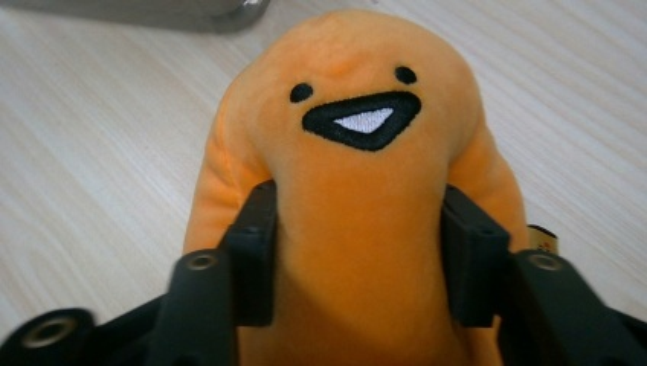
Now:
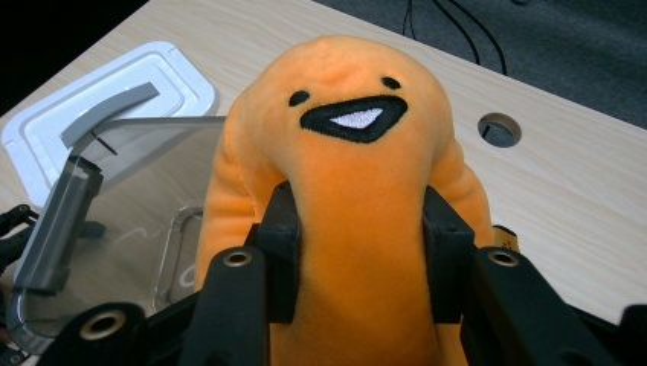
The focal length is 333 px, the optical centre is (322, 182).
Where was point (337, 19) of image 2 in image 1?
out of view
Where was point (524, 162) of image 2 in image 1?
out of view
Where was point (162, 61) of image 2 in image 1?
out of view
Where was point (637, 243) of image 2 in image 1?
out of view
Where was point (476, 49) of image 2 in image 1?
out of view
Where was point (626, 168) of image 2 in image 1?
out of view
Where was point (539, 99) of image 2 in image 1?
out of view
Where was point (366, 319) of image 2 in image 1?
moved
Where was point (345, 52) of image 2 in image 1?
moved
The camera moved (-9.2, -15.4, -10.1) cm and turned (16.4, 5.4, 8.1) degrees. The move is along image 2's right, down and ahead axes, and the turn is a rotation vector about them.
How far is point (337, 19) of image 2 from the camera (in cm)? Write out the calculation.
Match in image 1: out of view, so can't triangulate
Depth by eye ≈ 48.4 cm
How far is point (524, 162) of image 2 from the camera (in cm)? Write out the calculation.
Match in image 1: out of view, so can't triangulate
Depth by eye ≈ 37.2 cm
